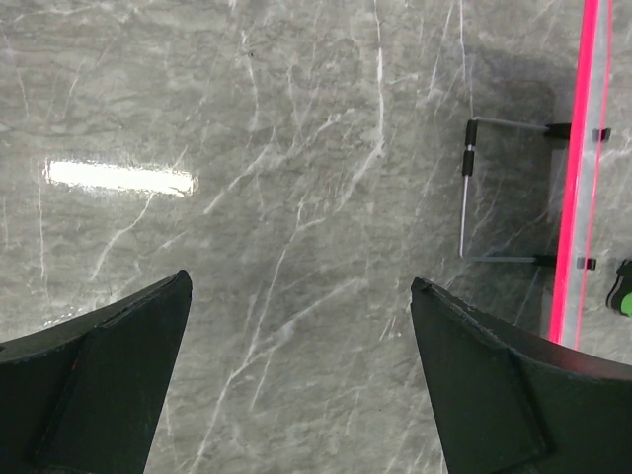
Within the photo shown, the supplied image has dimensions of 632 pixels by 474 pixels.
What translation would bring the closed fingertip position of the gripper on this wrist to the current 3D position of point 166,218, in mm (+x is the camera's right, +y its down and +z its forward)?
(-117, -35, 171)

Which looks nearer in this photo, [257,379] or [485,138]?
[257,379]

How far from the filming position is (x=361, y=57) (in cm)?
36.4

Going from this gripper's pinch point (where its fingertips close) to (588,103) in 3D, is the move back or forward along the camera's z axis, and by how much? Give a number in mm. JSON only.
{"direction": "forward", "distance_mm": 49}

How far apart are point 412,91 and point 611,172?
30.0 centimetres

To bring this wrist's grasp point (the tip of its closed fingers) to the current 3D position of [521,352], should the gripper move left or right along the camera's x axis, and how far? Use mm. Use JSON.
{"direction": "right", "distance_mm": 48}

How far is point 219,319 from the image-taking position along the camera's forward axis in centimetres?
34.1

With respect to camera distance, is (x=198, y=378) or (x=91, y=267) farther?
(x=198, y=378)

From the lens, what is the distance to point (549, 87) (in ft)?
1.440

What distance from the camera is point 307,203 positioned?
1.175 feet

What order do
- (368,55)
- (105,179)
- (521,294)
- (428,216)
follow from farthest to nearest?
(521,294), (428,216), (368,55), (105,179)

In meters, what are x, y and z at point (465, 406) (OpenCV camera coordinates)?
(0.038, 0.042, 0.097)

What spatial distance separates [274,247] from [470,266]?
221mm

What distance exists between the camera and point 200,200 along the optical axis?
32.8 cm

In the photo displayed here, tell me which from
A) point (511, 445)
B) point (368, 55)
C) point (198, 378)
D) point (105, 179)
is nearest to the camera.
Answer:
point (511, 445)

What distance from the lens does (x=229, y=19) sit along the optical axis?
324 millimetres

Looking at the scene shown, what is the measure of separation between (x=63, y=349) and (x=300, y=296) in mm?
290

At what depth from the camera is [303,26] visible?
1.130 ft

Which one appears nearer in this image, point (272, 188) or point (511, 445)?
point (511, 445)

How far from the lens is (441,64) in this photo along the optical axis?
1.285 ft

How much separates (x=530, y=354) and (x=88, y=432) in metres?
0.096

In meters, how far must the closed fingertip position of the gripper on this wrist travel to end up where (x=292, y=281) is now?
0.212

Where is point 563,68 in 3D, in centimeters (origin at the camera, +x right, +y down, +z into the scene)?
(28.9, -19.8, 44.4)

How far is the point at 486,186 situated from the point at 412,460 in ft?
1.021

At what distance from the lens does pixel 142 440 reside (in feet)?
0.364

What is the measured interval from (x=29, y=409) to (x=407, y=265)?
14.21 inches

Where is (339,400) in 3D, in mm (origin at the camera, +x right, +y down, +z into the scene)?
(25, 161, 385)
